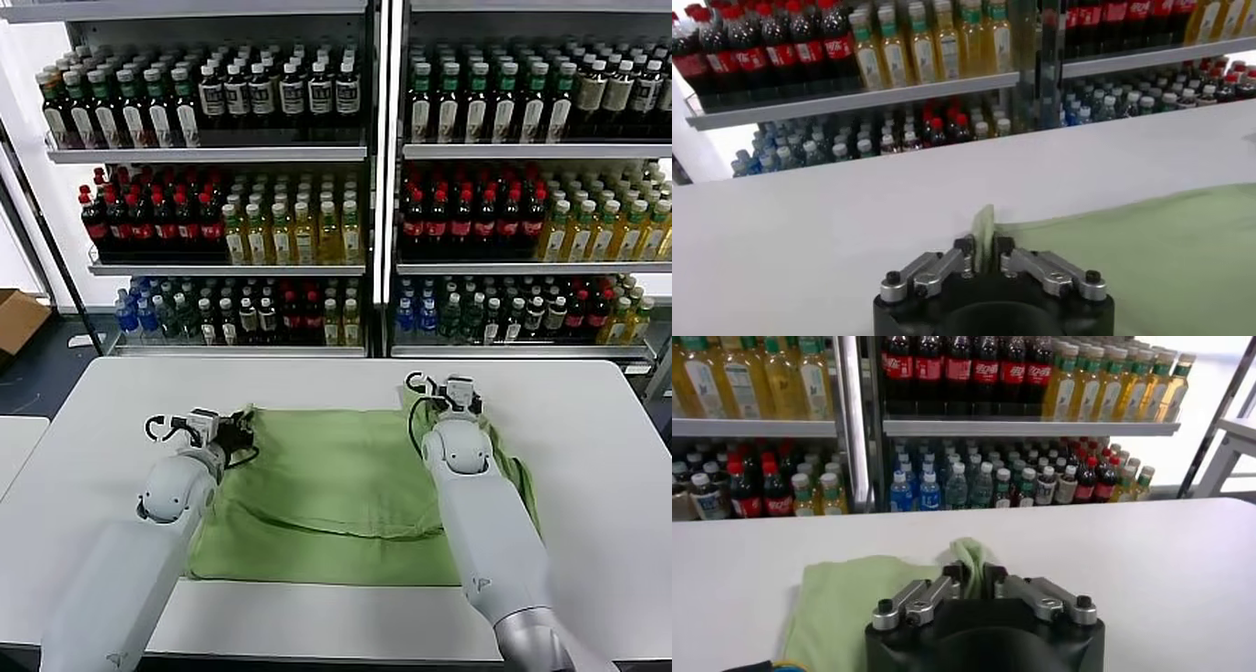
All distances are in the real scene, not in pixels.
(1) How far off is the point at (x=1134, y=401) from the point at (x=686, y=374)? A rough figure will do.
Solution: 1010 millimeters.
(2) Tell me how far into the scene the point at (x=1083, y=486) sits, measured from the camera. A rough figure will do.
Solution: 790 millimeters.
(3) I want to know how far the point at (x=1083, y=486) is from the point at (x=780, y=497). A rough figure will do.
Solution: 718 millimeters.
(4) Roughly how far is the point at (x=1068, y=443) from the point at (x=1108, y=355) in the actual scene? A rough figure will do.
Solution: 249 millimeters.
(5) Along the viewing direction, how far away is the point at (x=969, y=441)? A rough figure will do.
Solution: 857 millimeters.
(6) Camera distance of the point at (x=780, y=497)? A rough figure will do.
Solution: 646 millimeters.
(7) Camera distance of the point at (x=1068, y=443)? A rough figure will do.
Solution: 913 millimeters.
